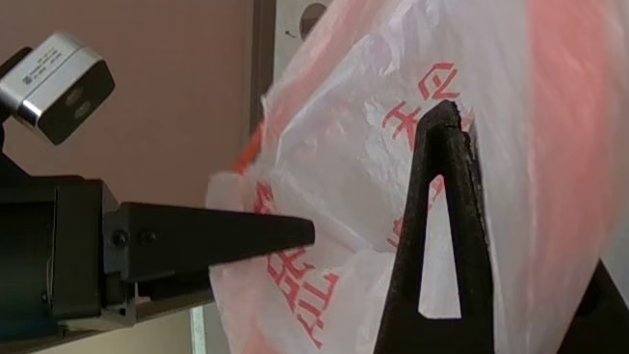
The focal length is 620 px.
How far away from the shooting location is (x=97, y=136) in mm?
762

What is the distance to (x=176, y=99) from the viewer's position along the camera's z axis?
32.02 inches

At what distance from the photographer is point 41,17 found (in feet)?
2.295

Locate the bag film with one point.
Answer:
[539,90]

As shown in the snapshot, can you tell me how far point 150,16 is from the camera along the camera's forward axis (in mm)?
774

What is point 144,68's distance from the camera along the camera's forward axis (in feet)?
2.559
